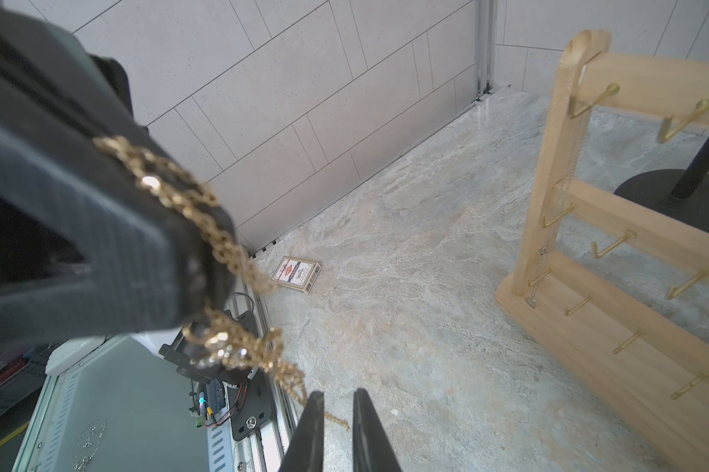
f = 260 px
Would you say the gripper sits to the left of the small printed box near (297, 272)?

no

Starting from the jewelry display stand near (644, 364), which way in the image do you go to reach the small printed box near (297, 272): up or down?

up

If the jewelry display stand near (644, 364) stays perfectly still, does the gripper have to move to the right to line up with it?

yes

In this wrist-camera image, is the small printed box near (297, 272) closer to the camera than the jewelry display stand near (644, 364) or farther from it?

farther

